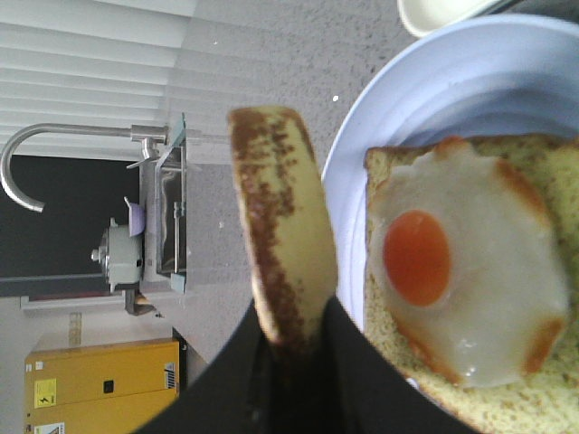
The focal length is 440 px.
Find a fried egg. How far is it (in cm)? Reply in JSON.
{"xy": [465, 261], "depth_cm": 15.8}
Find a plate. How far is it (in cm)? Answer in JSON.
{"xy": [495, 74], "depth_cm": 17.7}
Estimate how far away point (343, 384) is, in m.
0.073
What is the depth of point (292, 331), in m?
0.090
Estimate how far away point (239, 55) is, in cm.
54.2
